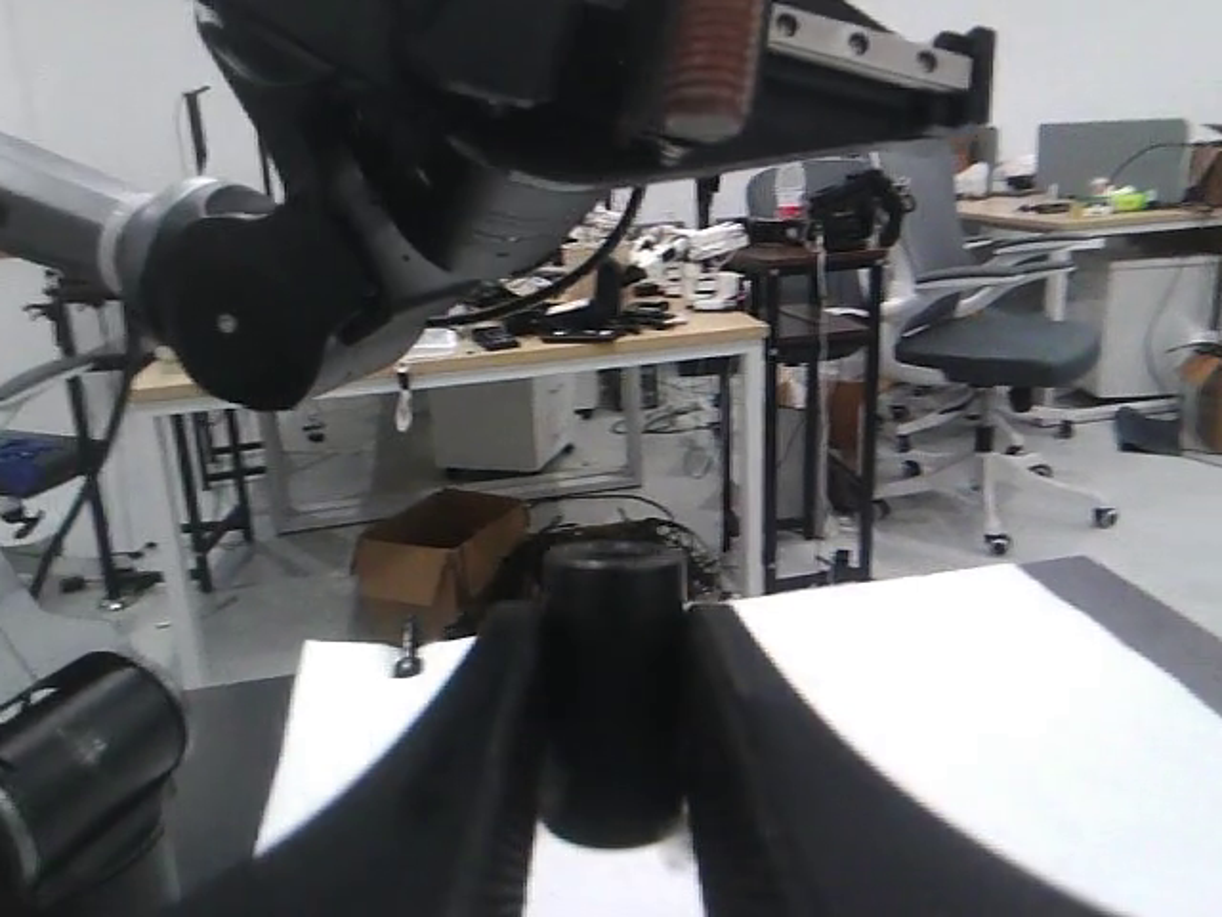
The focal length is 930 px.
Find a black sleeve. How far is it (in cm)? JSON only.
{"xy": [611, 738], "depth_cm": 10.8}
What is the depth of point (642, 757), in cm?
10.8
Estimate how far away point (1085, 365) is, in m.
2.430
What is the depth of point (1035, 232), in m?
3.187
